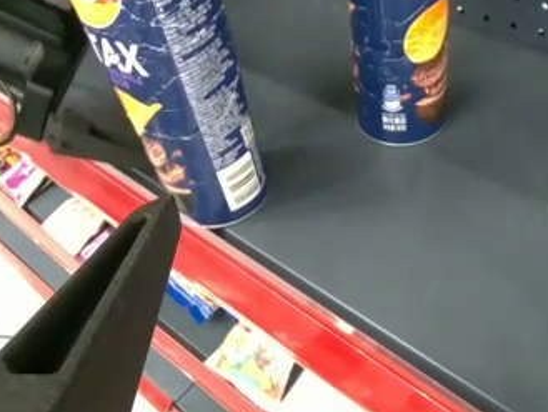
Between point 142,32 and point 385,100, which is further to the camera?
point 385,100

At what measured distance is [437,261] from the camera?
30.9 cm

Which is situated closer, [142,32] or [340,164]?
[142,32]

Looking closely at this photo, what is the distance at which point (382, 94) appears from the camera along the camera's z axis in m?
0.351

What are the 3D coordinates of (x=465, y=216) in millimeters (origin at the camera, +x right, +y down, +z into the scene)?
(119, 6, 328)

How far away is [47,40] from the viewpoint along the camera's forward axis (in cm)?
37.7

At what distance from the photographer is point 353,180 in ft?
1.195

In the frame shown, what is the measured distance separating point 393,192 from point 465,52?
0.182 m

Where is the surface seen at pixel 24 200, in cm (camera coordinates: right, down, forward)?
(-44.6, -0.7, 105.1)

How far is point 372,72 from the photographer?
1.123 ft

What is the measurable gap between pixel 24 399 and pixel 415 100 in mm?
314

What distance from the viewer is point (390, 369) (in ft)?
0.908

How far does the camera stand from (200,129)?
29.3 centimetres

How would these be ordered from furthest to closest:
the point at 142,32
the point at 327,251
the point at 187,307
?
1. the point at 187,307
2. the point at 327,251
3. the point at 142,32

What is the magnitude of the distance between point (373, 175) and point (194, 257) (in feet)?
0.425

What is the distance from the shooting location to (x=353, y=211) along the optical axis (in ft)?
1.137

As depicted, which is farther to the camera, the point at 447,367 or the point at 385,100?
the point at 385,100

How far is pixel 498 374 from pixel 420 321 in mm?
49

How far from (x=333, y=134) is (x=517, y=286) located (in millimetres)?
175

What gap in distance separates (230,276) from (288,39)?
266mm

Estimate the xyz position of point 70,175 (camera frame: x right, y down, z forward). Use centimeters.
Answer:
(-15.3, -2.2, 44.1)

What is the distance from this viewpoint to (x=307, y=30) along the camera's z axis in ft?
1.722

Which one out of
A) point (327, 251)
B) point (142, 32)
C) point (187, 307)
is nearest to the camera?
point (142, 32)
